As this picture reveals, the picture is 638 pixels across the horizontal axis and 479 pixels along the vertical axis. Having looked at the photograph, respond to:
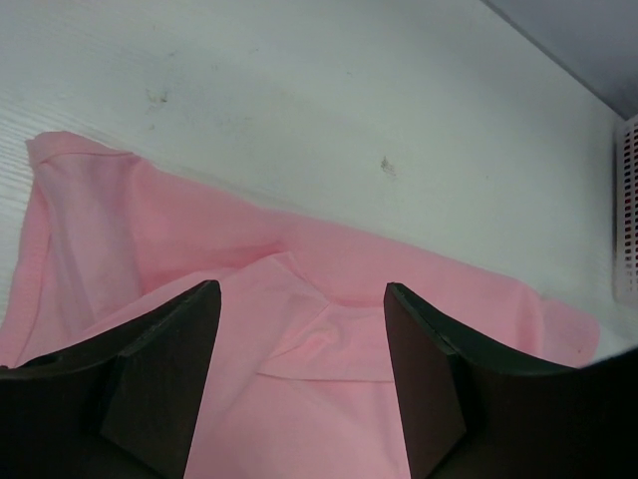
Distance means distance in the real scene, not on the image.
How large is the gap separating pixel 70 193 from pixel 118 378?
0.190 metres

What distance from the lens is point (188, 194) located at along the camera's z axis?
0.261m

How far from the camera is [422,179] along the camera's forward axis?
0.372 m

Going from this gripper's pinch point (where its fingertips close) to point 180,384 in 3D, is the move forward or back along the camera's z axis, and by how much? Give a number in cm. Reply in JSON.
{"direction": "back", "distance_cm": 4.1}

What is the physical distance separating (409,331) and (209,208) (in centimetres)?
19.3

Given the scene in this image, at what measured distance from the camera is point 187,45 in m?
0.273

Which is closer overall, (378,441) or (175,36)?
(175,36)

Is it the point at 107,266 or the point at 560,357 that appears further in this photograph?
the point at 560,357

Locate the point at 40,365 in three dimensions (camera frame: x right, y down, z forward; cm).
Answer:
(-5.1, 2.2, 7.1)

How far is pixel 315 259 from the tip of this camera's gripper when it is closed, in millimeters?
151

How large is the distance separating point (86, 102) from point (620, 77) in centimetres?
69.6

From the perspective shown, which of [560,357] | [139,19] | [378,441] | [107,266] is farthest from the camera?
[560,357]

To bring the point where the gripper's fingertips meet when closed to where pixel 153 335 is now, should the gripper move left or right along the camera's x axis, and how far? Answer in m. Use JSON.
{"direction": "left", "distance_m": 0.033}

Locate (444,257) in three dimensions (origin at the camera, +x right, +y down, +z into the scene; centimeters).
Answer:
(12.3, 1.2, 37.0)

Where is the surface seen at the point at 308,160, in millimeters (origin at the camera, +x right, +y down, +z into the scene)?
(-5, -68, 312)

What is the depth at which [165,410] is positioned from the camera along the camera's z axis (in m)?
0.098

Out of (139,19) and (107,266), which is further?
(139,19)

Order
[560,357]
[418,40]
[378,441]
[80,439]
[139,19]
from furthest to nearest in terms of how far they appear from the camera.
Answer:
[560,357] > [418,40] > [378,441] > [139,19] > [80,439]

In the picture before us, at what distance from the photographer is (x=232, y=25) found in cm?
29.3

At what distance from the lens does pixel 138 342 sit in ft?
0.285

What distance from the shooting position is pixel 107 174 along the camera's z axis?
0.237 m

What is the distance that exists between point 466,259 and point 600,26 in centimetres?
38.0

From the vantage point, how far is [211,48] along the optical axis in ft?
0.925

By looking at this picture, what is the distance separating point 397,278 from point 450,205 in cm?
10.5

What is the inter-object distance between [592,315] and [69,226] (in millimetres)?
573

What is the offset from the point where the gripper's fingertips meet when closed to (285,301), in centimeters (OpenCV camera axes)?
(-1.6, 2.3, 12.9)

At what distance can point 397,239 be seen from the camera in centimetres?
34.7
